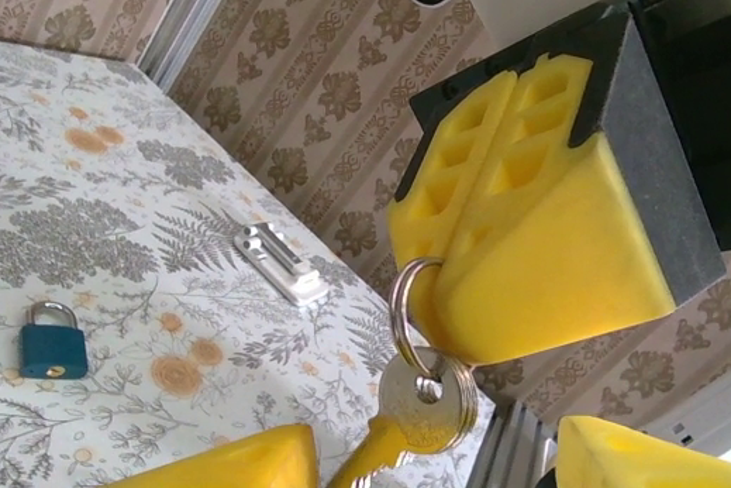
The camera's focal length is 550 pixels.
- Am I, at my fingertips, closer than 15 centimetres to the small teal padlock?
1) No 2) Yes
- 1) No
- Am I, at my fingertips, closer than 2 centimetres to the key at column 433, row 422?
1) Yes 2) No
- 1) Yes
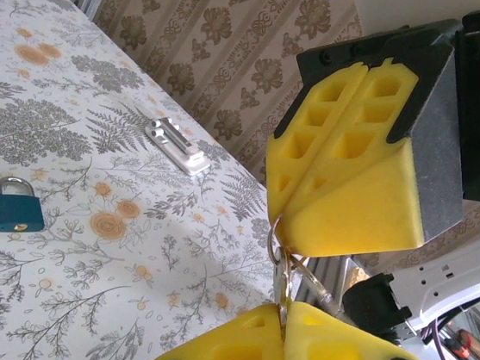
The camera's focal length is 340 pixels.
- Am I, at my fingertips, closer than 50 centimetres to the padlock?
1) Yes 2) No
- 1) Yes
